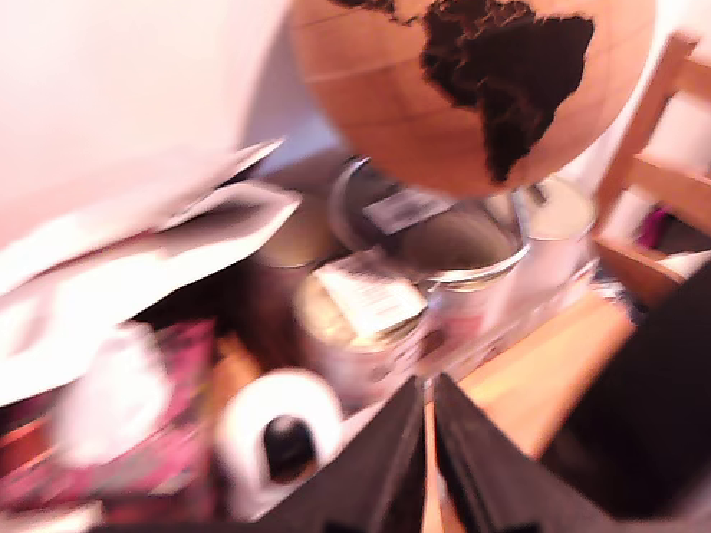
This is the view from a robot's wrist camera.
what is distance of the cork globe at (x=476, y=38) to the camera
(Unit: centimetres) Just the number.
35.6
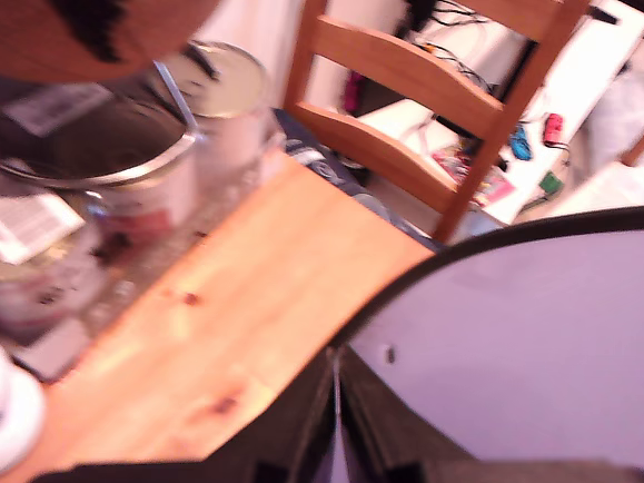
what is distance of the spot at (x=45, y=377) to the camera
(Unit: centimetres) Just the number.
39.7
